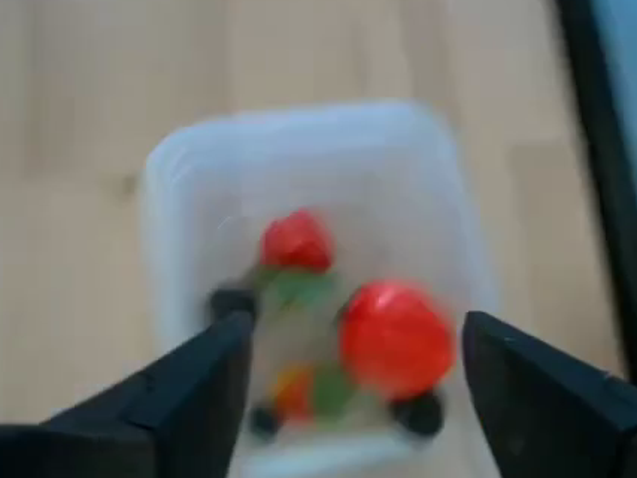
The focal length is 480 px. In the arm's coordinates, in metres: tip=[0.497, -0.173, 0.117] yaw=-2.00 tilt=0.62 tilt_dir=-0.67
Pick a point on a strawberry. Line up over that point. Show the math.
Strawberry: pixel (296, 242)
Where the gripper would land: (299, 355)
Error right in the picture ≈ -0.007 m
Error up in the picture ≈ 0.042 m
Picture right, in the arm's axes = (cos(yaw), sin(yaw)) = (cos(-2.00), sin(-2.00)) = (-0.416, -0.909)
Picture up, in the arm's axes = (-sin(yaw), cos(yaw)) = (0.909, -0.416)
Move = error right * picture right + error up * picture up = -0.007 * (-0.416, -0.909) + 0.042 * (0.909, -0.416) = (0.041, -0.011) m
Target = tip + move = (0.497, -0.173) + (0.041, -0.011) = (0.538, -0.184) m
Length of the move = sqrt(0.041^2 + (-0.011)^2) = 0.042 m
Lined up to begin with (within 0.02 m)? 0.042 >= 0.02, so no
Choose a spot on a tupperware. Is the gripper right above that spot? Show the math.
Tupperware: pixel (299, 142)
Where the gripper would land: (299, 355)
Error right in the picture ≈ -0.001 m
Error up in the picture ≈ 0.102 m
Picture right, in the arm's axes = (cos(yaw), sin(yaw)) = (cos(-2.00), sin(-2.00)) = (-0.416, -0.909)
Picture up, in the arm's axes = (-sin(yaw), cos(yaw)) = (0.909, -0.416)
Move = error right * picture right + error up * picture up = -0.001 * (-0.416, -0.909) + 0.102 * (0.909, -0.416) = (0.093, -0.042) m
Target = tip + move = (0.497, -0.173) + (0.093, -0.042) = (0.590, -0.215) m
Length of the move = sqrt(0.093^2 + (-0.042)^2) = 0.102 m
Lined up (within 0.02 m)? 0.102 >= 0.02, so no
